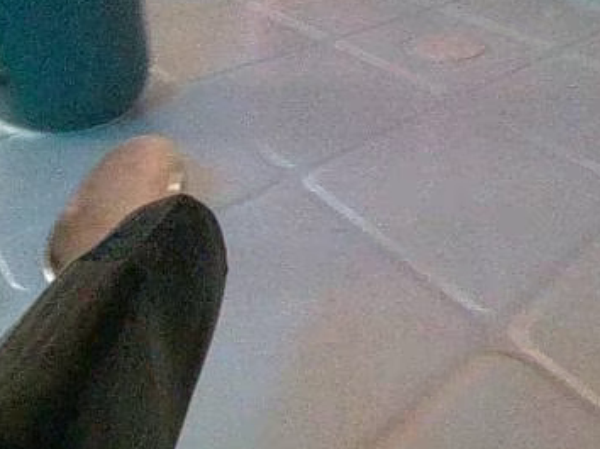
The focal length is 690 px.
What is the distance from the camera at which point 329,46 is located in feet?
1.25

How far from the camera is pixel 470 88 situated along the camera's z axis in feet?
1.08

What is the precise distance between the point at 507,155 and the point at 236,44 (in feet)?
0.59

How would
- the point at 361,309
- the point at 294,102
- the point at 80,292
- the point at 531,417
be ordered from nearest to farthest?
the point at 80,292, the point at 531,417, the point at 361,309, the point at 294,102

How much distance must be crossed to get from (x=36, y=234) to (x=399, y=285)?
0.401ft

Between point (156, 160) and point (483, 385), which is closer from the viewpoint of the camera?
point (483, 385)

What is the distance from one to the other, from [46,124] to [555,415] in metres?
0.23

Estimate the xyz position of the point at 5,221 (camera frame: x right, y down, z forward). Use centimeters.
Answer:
(-9.9, -0.1, 24.9)

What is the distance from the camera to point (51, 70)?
0.28m

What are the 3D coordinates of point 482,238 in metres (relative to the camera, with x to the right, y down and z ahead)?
(0.061, 0.005, 0.226)

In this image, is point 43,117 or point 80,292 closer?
point 80,292

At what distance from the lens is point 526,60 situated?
0.36m

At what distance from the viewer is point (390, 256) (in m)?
0.22

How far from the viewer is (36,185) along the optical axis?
10.53 inches

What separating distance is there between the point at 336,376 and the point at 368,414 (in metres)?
0.01

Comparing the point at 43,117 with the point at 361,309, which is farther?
the point at 43,117

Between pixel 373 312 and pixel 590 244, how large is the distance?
81mm

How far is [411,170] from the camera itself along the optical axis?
26.5 cm

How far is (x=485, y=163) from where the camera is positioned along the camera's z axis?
0.27 meters

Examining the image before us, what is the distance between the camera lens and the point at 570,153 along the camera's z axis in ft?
0.90

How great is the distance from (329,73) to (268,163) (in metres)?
0.10

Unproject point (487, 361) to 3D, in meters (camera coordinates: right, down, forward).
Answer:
(0.050, 0.037, 0.181)

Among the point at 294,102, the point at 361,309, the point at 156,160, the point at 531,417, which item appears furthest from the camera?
the point at 294,102
